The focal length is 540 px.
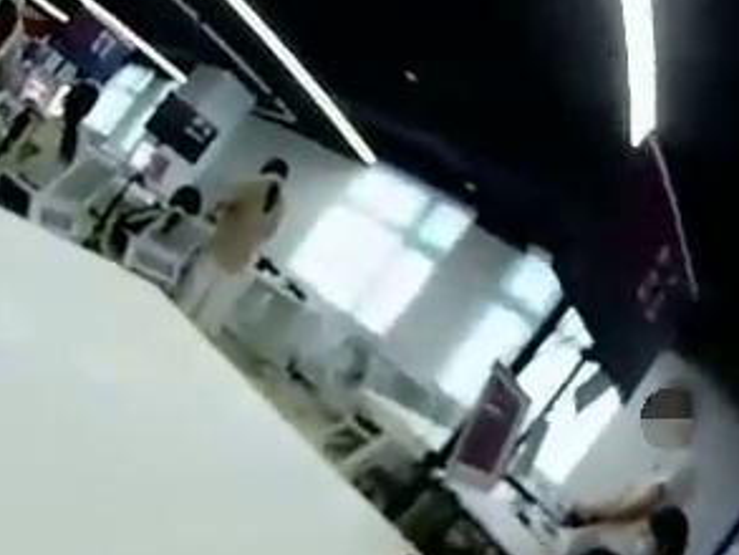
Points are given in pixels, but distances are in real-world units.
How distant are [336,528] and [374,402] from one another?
1.724 metres

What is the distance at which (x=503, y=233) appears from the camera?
5.203m

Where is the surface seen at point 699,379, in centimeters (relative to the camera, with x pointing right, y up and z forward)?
(288.8, -75.4, 394.2)

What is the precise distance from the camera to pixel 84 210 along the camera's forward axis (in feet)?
8.047

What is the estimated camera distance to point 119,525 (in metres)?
0.362

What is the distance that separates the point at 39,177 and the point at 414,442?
2148mm

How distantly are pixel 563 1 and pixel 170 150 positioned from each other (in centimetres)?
278.3

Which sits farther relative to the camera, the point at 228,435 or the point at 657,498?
the point at 657,498

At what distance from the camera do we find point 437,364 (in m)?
4.824

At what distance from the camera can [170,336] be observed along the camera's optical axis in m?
0.954

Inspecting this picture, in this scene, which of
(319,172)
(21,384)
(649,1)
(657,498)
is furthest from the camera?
(319,172)

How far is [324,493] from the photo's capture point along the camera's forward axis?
2.519 feet

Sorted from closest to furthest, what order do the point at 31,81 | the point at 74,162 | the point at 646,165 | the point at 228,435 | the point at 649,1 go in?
the point at 228,435
the point at 646,165
the point at 649,1
the point at 74,162
the point at 31,81

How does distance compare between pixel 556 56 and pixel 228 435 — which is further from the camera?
pixel 556 56

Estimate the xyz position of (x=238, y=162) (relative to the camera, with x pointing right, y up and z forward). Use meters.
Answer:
(-1.588, 1.454, 6.426)

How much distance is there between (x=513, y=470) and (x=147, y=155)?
312.7cm

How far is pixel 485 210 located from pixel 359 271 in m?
1.436

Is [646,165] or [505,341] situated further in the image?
[505,341]

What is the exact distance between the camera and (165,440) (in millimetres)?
565

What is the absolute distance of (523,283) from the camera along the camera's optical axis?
16.133 ft

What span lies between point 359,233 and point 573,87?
306.0cm

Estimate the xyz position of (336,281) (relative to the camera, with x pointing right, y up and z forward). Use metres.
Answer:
(-0.333, -0.041, 5.482)

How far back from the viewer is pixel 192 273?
3683 millimetres
